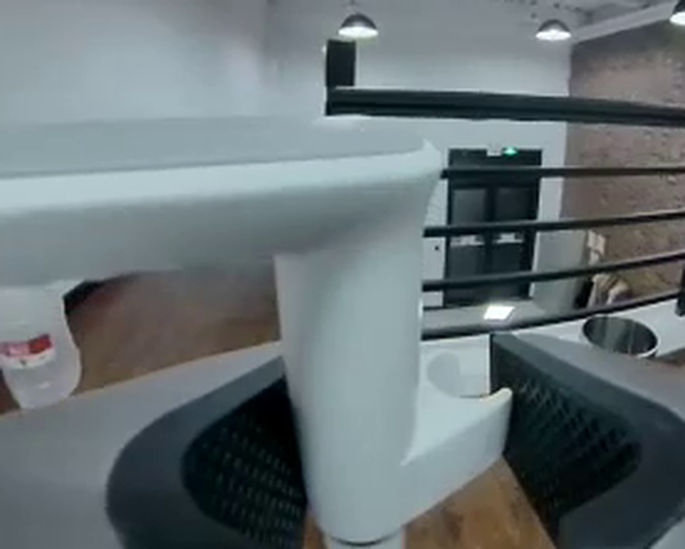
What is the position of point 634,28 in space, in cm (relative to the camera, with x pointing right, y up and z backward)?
(441.4, 347.1, -373.7)

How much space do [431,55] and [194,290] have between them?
212.25 inches

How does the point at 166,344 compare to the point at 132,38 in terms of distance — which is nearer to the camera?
the point at 166,344

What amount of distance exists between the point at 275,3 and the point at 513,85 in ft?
14.341

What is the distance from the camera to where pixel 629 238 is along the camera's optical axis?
15.903 ft

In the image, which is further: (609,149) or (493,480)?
(609,149)

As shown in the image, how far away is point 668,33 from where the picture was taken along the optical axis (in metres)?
3.165

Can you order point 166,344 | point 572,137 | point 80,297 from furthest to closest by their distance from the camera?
point 572,137, point 80,297, point 166,344

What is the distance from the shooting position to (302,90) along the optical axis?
5.583 m

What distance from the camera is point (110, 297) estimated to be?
1.891 metres

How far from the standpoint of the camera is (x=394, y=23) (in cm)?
506.4

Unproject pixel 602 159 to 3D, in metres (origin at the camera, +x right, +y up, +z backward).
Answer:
(4.421, 1.744, -5.231)

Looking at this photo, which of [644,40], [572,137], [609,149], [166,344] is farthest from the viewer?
[572,137]

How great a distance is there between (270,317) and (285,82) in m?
4.989

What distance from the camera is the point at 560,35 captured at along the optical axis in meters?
4.040

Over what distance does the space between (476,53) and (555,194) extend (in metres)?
3.330

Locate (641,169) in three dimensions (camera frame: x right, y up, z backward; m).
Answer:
(1.057, 0.312, -1.039)

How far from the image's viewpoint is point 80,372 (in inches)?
52.65

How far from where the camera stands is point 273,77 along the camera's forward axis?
5.485 m

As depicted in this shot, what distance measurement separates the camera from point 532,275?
117.4 cm

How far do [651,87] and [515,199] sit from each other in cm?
330.7

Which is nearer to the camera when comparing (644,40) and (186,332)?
(186,332)

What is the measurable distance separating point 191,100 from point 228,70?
1.079 meters
